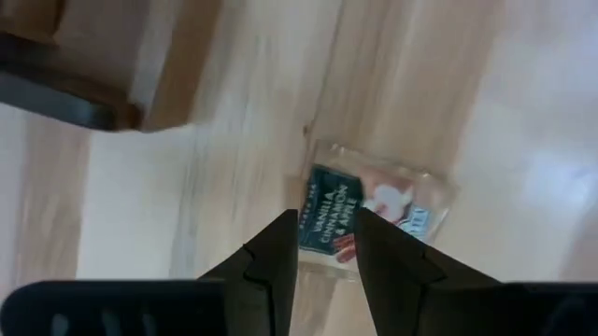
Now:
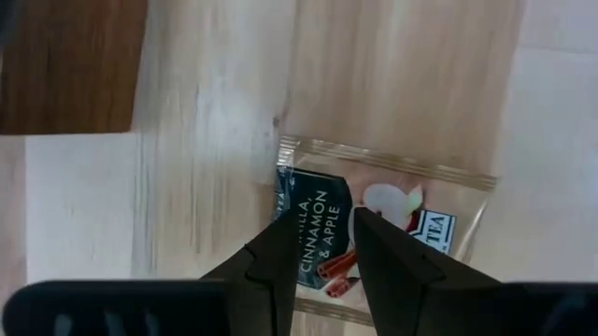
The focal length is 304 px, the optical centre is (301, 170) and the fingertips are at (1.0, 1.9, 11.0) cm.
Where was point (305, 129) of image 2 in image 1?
[328, 136]
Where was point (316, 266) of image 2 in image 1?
[332, 239]
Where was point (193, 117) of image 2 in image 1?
[242, 119]
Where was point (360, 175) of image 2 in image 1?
[371, 177]
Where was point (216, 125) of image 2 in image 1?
[259, 127]
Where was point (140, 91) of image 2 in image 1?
[200, 91]
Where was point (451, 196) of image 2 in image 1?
[431, 197]
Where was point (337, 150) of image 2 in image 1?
[357, 157]
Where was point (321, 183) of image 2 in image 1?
[344, 180]
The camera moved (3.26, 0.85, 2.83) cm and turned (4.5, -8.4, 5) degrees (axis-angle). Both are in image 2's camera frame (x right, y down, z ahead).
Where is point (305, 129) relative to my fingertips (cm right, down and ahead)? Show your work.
Match in image 1: (328, 136)
Lens distortion: small
Corrected for the turn = (328, 136) rotated by (-4.5, 8.4, -5) degrees = (371, 155)
Disparity in x = 371 - 305 = 66 px
Pixels from centre = 371 - 301 = 70 px
Depth = (focal length * move right - pixels from centre * move ahead) / disparity = (304 * 3.26 - 70 * 2.83) / 66 = (991.04 - 198.1) / 66 = 792.94 / 66 = 12.0 cm
Right of the camera = (x - centre x) * depth / focal length = (305 - 301) * 12.0 / 304 = 0.2 cm
Down from the camera = (y - centre y) * depth / focal length = (129 - 170) * 12.0 / 304 = -1.6 cm
Offset = (right, down, depth) - fingertips = (0.2, -1.6, 12.0) - (1.0, 1.9, 11.0) = (-0.8, -3.5, 1.0) cm
Would the fingertips close on that exact spot? no
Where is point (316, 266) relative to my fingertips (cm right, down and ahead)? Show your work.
Match in image 1: (332, 239)
Lens distortion: small
Corrected for the turn = (332, 239) rotated by (-4.5, 8.4, -5) degrees = (387, 262)
Disparity in x = 387 - 316 = 71 px
Pixels from centre = 387 - 301 = 86 px
Depth = (focal length * move right - pixels from centre * move ahead) / disparity = (304 * 3.26 - 86 * 2.83) / 71 = (991.04 - 243.38) / 71 = 747.66 / 71 = 10.5 cm
Right of the camera = (x - centre x) * depth / focal length = (316 - 301) * 10.5 / 304 = 0.5 cm
Down from the camera = (y - centre y) * depth / focal length = (266 - 170) * 10.5 / 304 = 3.3 cm
Offset = (right, down, depth) - fingertips = (0.5, 3.3, 10.5) - (1.0, 1.9, 11.0) = (-0.5, 1.4, -0.5) cm
Would the fingertips close on that exact spot? maybe
